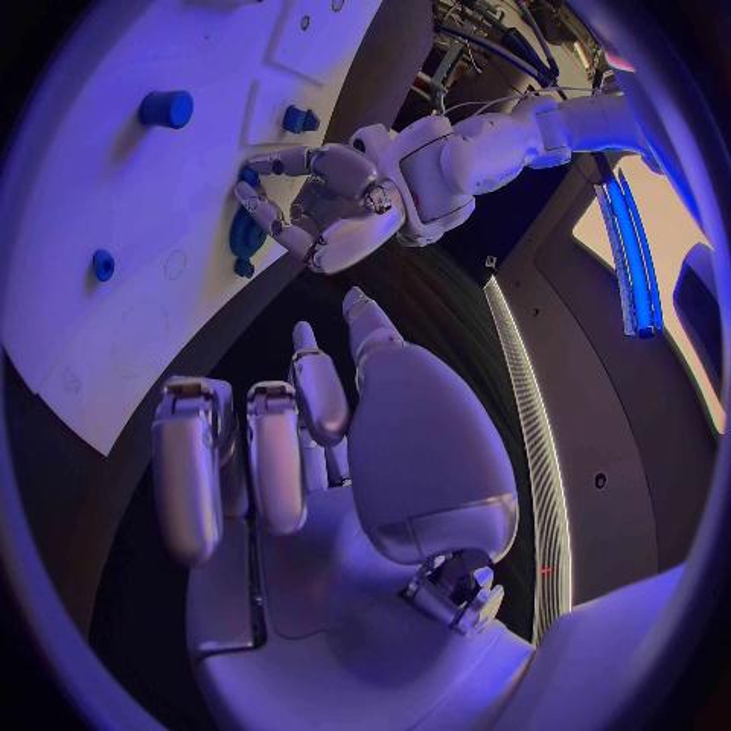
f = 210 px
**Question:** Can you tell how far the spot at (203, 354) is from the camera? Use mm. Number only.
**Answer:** 237

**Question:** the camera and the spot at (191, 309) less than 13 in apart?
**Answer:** Yes

